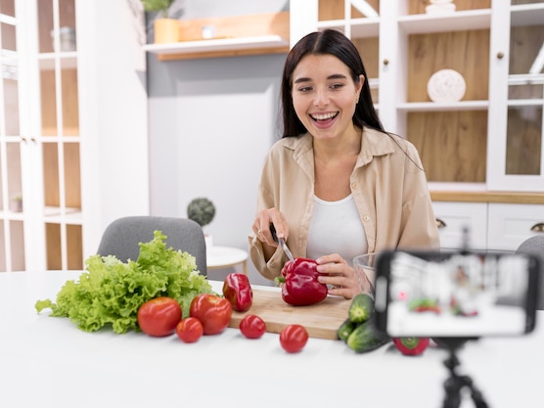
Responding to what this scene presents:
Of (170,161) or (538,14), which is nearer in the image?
(538,14)

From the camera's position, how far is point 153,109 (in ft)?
11.4

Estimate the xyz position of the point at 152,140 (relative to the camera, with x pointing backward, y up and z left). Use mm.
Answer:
(-3506, 404, 761)

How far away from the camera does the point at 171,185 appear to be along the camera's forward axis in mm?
3501

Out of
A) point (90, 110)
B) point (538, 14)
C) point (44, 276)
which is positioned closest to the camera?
point (44, 276)

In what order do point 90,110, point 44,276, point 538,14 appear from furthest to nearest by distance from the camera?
point 90,110 → point 538,14 → point 44,276

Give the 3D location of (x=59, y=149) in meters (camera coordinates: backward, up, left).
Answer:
(-3.20, 0.32, 1.23)

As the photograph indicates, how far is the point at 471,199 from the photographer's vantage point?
8.34ft

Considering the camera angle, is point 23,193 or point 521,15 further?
point 23,193

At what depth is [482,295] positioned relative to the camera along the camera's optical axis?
1.70 ft

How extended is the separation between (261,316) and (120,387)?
1.18 feet

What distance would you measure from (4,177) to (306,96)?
242 cm

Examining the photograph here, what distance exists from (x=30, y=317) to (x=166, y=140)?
2356 millimetres

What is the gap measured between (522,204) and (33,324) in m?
2.12

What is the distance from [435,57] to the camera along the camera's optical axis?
292cm

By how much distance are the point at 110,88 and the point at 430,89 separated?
1.78 meters

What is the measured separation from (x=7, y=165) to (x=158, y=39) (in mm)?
1200

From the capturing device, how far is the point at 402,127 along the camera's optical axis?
2916 mm

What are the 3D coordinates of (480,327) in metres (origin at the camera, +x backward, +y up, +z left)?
(-0.52, -0.12, -0.20)

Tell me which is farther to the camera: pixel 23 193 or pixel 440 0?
pixel 23 193

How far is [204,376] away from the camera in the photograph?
89cm

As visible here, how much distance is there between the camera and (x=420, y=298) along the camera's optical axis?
1.72 feet

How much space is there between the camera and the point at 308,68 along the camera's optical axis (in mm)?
1671
